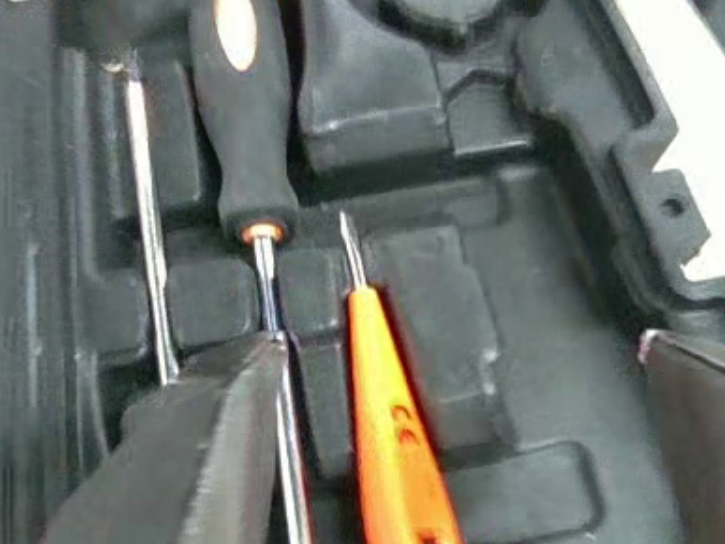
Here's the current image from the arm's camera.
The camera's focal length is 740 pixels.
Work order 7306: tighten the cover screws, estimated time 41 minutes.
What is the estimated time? 41 minutes
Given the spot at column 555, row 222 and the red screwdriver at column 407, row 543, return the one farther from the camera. The spot at column 555, row 222.
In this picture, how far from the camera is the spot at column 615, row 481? 15.1 centimetres.
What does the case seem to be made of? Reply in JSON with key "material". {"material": "plastic"}
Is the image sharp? No, it looks soft and somewhat blurry.
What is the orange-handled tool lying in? a black molded tool case
